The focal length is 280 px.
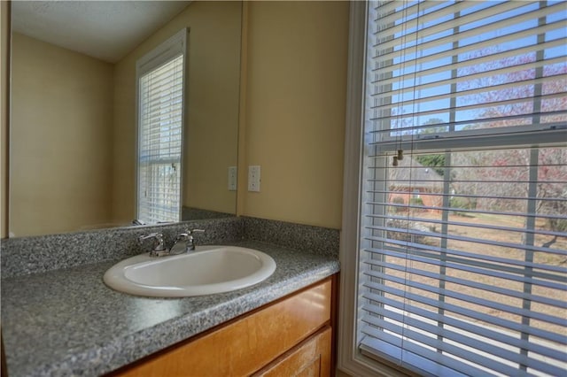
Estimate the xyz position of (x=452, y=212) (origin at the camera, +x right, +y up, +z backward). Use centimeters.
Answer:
(51, -7, -84)

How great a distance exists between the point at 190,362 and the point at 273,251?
0.56 metres

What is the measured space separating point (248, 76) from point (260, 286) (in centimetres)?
104

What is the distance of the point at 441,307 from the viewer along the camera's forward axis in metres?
0.83

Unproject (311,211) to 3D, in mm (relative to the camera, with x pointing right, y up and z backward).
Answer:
(114, -96, -1132)

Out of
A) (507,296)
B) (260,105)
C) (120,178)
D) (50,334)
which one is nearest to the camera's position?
(50,334)

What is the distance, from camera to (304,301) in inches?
34.4

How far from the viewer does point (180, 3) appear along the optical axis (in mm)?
1185

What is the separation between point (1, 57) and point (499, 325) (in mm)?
1516

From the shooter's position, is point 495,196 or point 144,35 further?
point 144,35

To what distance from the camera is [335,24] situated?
1.05 meters

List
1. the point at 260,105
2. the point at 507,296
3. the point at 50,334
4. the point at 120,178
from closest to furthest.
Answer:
the point at 50,334 < the point at 507,296 < the point at 120,178 < the point at 260,105

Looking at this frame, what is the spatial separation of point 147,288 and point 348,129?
803mm

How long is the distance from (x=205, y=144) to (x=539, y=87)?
1202mm

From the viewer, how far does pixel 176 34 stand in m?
1.21

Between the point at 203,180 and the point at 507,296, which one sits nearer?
the point at 507,296

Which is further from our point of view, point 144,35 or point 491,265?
point 144,35

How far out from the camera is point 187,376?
1.86 feet

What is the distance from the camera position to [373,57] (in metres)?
0.99

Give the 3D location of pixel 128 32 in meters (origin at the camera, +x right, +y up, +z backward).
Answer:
(-0.58, 0.59, -1.05)

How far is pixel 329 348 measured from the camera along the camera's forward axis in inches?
39.4

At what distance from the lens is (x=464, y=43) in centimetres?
81

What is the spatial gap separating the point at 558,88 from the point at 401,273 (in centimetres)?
66
